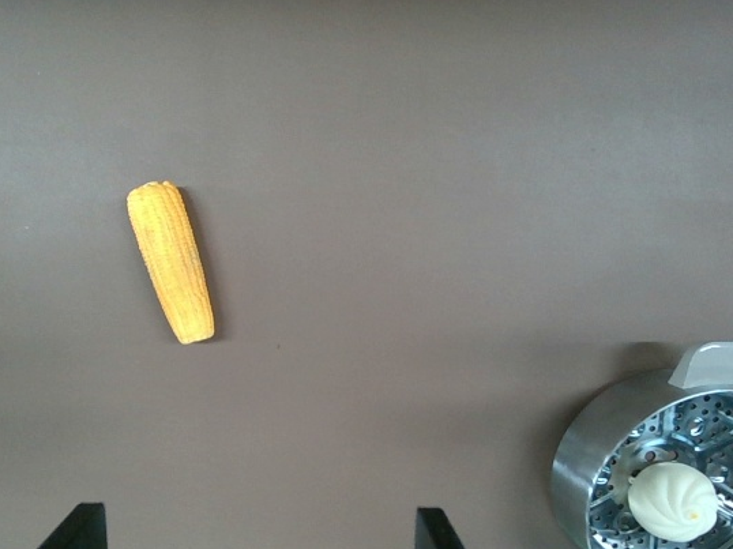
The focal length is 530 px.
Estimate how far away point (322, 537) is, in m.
0.583
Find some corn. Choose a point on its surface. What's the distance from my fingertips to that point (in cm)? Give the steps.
Where the fingertips would meet: pixel (265, 519), depth ≈ 16.4 cm
Corn: pixel (156, 209), depth ≈ 47.9 cm
Ahead = object depth - fingertip depth = 47.9 - 16.4 = 31.5 cm
Right of the fingertips ≈ -12.1 cm
Down from the fingertips ≈ -16.8 cm
Straight-line distance = √(ahead² + right² + down²) = √(31.5² + (-12.1)² + (-16.8)²) = 37.7 cm
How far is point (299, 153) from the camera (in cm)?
50.9
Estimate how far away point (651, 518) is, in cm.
52.5
